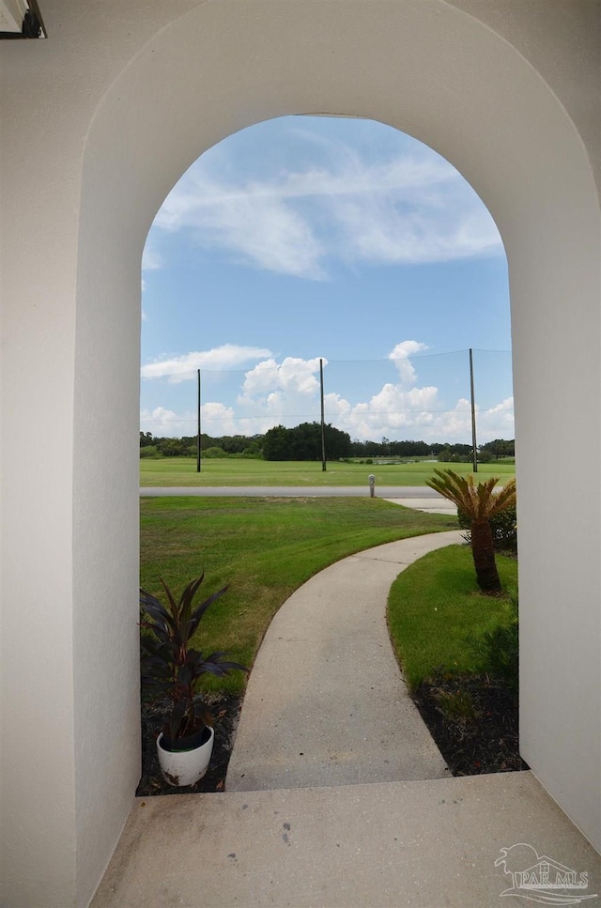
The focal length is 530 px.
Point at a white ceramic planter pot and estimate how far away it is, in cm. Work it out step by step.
Location: (185, 762)
Opposite edges: (162, 771), (212, 751)
Apparent size = sqrt((212 - 162)**2 + (771 - 751)**2) = 54 px
True size ~ 22.0 cm
Depth = focal length * true size / apparent size = 530 * 22.0 / 54 = 215.9 cm
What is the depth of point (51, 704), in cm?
193.2
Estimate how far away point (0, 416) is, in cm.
193.8
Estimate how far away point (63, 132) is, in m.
1.951
